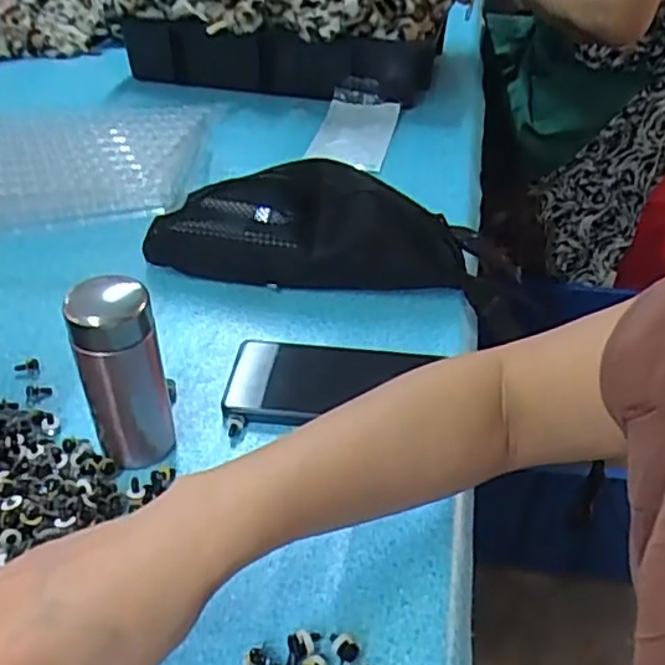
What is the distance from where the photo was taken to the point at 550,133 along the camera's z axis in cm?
134.4

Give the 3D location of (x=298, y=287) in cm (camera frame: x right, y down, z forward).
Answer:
(-3.1, -4.1, 62.8)

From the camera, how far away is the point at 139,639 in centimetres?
28.6

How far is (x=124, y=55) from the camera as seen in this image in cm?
92.9

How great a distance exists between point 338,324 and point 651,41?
3.350 feet

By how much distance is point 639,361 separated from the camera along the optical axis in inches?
12.47

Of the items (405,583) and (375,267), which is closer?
(405,583)

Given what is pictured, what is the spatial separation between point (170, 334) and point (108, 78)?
1.644 feet

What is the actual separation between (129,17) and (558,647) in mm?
1149

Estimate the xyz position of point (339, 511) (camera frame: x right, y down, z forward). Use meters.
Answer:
(0.003, 0.092, 0.356)

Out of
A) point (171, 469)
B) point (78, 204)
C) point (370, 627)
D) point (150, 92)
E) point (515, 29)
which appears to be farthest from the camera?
point (515, 29)

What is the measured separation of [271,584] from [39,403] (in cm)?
23.0

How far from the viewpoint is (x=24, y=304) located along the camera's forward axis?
0.597 meters

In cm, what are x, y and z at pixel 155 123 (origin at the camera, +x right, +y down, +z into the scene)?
(-18.9, -22.3, 74.3)

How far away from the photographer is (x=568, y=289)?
1.382 m

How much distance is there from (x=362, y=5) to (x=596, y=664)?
1.075 meters

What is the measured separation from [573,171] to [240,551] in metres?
1.281

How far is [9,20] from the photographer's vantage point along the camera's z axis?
38.48 inches

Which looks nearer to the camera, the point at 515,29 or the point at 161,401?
the point at 161,401

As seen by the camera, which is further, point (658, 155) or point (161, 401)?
point (658, 155)

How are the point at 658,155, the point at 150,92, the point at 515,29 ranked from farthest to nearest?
the point at 515,29 > the point at 658,155 > the point at 150,92

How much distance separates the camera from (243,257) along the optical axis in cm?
61.5

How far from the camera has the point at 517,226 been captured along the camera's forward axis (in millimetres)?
1563
